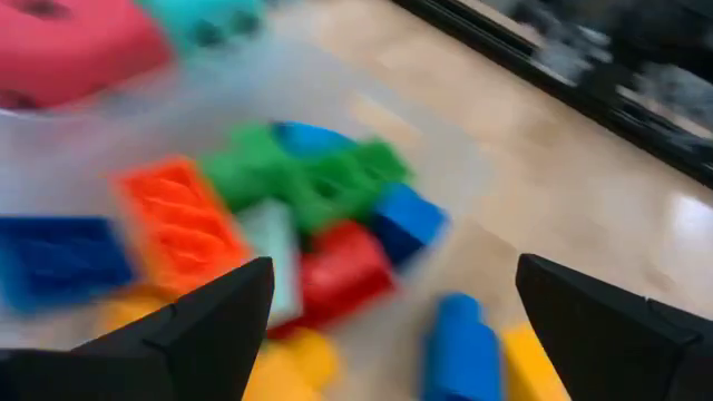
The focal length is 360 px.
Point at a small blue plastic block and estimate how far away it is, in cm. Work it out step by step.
Position in the image: (461, 365)
Opposite edges: (426, 346), (498, 346)
Size in pixels = 498 − 426 = 72 px
Physical size ≈ 3.9 cm
Distance from the camera = focal length × physical size / size in pixels = 360 × 3.9 / 72 = 19.5 cm
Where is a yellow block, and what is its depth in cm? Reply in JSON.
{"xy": [536, 384], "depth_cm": 18.7}
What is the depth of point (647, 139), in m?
0.435
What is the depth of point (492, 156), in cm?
34.4
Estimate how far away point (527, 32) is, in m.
0.548
